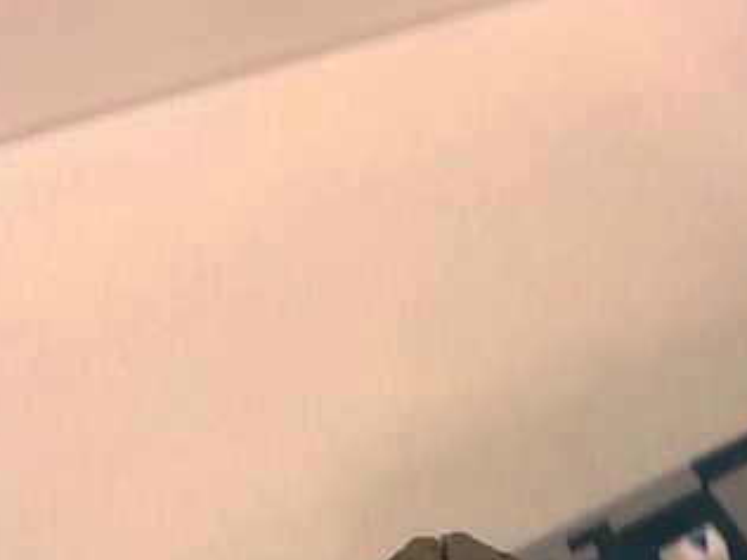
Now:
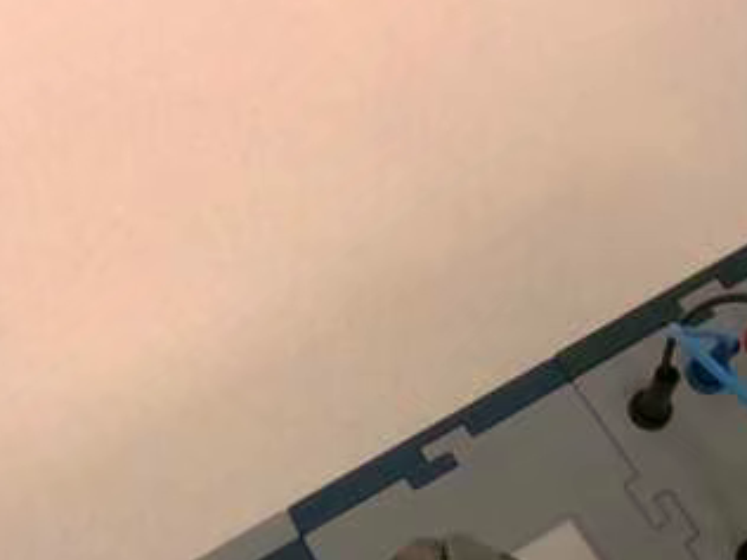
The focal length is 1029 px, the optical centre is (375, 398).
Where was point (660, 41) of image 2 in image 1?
[683, 254]
